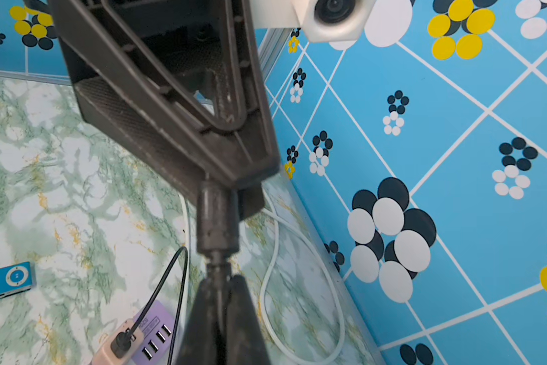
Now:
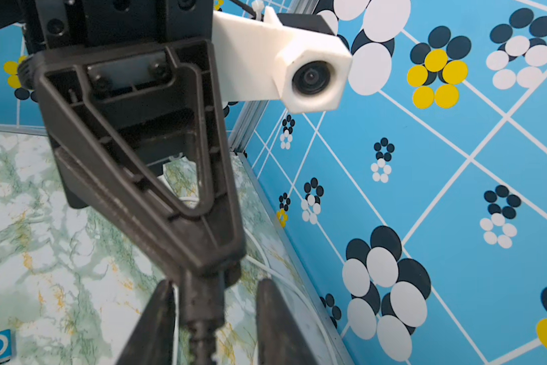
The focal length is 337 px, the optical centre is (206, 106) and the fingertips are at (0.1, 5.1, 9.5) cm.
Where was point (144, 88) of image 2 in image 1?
out of view
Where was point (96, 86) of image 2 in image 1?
out of view
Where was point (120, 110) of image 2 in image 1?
[142, 17]
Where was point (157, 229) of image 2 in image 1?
[188, 141]
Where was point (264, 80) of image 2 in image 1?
[285, 7]
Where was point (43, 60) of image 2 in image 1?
out of view
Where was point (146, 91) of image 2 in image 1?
out of view
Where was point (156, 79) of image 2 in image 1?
out of view
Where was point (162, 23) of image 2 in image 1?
out of view
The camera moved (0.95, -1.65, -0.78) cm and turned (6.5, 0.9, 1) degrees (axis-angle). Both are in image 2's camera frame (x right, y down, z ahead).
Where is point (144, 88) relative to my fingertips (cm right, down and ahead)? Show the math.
In image 1: out of view, so can't triangulate
Depth ≈ 12.9 cm
Right of the camera = (x - centre x) * depth / focal length = (144 - 206) * 12.9 / 337 = -2.4 cm
Down from the camera = (y - centre y) * depth / focal length = (88 - 106) * 12.9 / 337 = -0.7 cm
From the fingertips = (right, down, depth) - fingertips = (-2.4, -0.7, 12.9) - (0.1, 5.1, 9.5) = (-2.5, -5.8, 3.4) cm
Between the fingers? no
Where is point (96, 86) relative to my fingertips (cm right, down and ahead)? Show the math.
In image 1: out of view, so can't triangulate
Depth ≈ 11.8 cm
Right of the camera = (x - centre x) * depth / focal length = (96 - 206) * 11.8 / 337 = -3.9 cm
Down from the camera = (y - centre y) * depth / focal length = (86 - 106) * 11.8 / 337 = -0.7 cm
From the fingertips = (right, down, depth) - fingertips = (-3.9, -0.7, 11.8) - (0.1, 5.1, 9.5) = (-4.0, -5.8, 2.3) cm
Between the fingers? no
